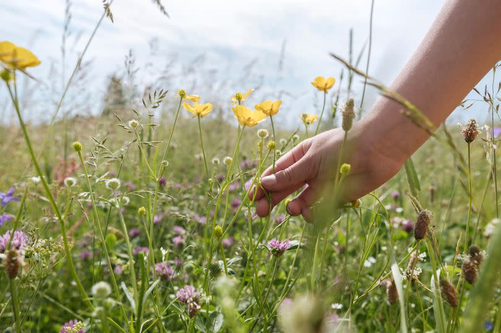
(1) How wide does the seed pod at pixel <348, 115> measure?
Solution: approximately 1.1 cm
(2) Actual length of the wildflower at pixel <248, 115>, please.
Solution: approximately 3.1 cm
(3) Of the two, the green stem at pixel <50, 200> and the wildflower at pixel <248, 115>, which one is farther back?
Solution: the wildflower
